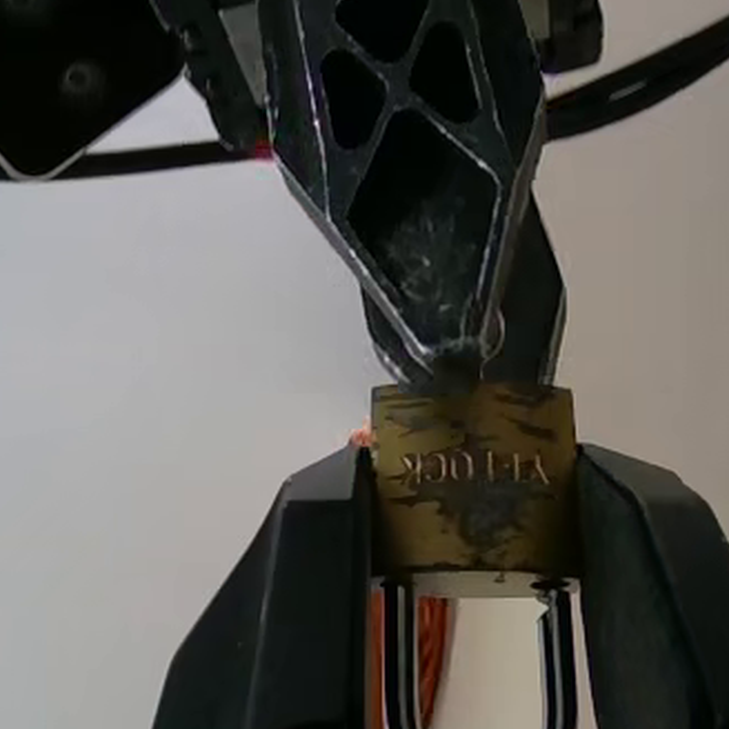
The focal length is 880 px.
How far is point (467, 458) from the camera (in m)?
0.091
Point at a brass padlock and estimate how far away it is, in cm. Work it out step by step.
Position in the image: (470, 478)
Edges: (374, 480), (574, 480)
Apparent size = 574 - 374 = 200 px
True size: about 2.1 cm
Depth = focal length * true size / apparent size = 880 * 2.1 / 200 = 9.2 cm
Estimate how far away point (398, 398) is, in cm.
9.3
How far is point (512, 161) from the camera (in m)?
0.086
